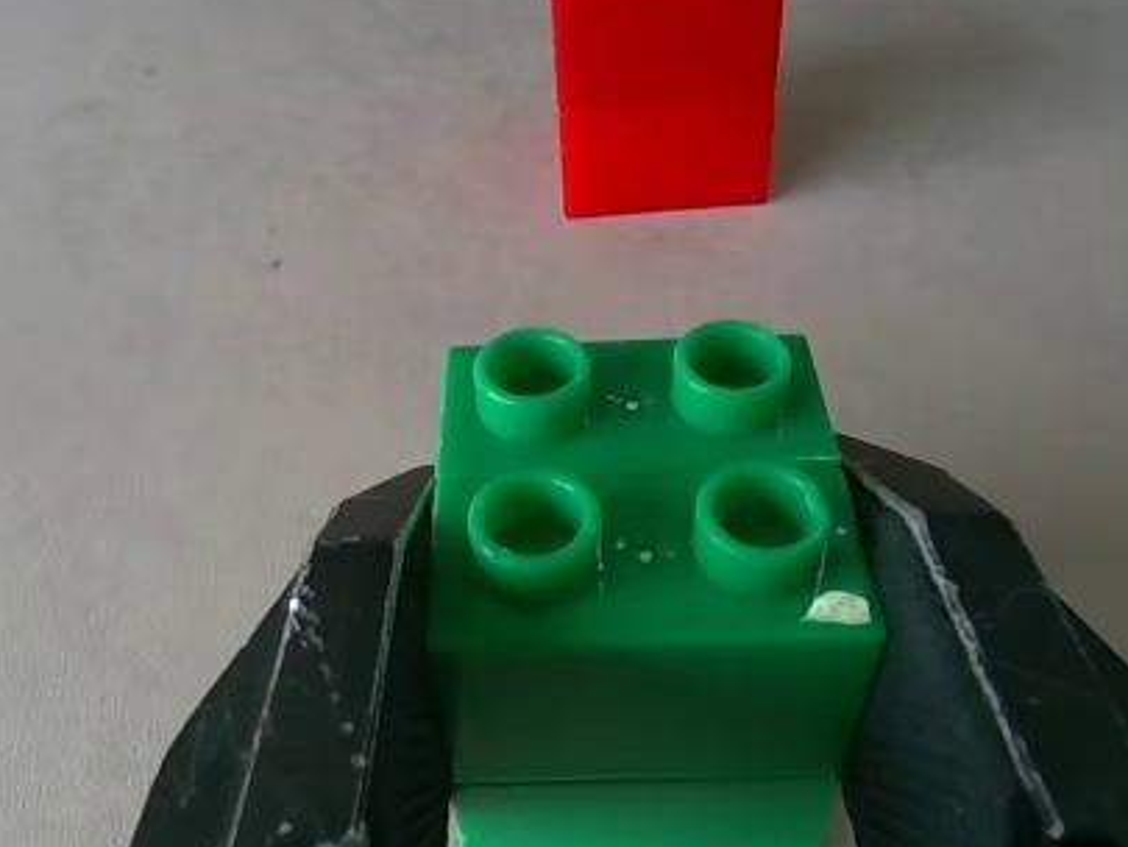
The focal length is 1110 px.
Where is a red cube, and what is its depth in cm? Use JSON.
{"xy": [664, 40], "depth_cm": 14.5}
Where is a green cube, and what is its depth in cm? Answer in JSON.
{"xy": [641, 597], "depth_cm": 7.5}
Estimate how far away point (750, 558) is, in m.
0.07
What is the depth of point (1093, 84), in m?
0.17
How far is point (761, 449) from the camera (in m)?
0.08
